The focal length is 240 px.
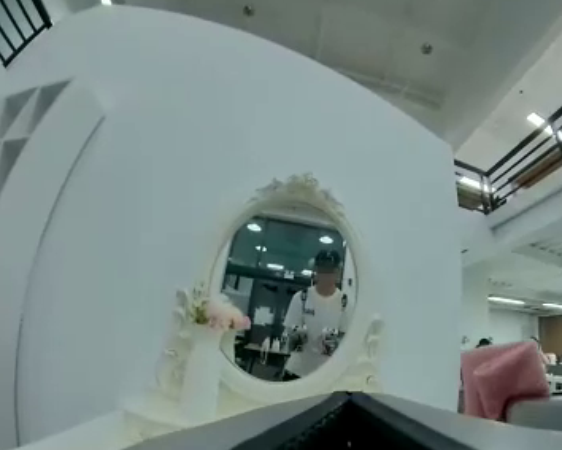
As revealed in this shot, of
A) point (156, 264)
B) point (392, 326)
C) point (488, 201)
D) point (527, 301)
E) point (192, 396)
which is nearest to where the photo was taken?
point (192, 396)

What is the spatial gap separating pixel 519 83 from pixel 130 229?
5358 mm

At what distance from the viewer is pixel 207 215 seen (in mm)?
822

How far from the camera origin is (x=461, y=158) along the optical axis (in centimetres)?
424.9

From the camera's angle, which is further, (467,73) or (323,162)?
(467,73)

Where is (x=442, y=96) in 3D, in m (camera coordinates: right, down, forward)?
(3.033, -2.787, 3.987)

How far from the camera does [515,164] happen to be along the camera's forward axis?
7.384 ft

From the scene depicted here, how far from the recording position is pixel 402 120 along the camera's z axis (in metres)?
1.046

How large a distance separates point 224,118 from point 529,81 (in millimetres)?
4906

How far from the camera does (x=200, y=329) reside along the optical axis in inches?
23.15

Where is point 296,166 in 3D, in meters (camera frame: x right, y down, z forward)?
(0.051, -0.216, 0.892)

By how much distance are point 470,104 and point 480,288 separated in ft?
11.248

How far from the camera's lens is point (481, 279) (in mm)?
3206

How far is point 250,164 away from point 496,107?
4.426 meters

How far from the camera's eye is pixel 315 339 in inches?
26.16

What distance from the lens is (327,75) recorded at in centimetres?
115.7

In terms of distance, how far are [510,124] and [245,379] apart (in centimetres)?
569.6

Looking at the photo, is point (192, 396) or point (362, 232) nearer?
point (192, 396)

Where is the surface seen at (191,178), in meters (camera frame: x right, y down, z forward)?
(-0.324, -0.169, 0.891)

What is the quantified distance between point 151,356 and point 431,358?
0.872 m

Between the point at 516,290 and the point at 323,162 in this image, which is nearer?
the point at 323,162

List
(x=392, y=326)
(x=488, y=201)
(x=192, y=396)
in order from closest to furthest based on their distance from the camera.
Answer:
(x=192, y=396), (x=392, y=326), (x=488, y=201)

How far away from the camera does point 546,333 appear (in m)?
3.102
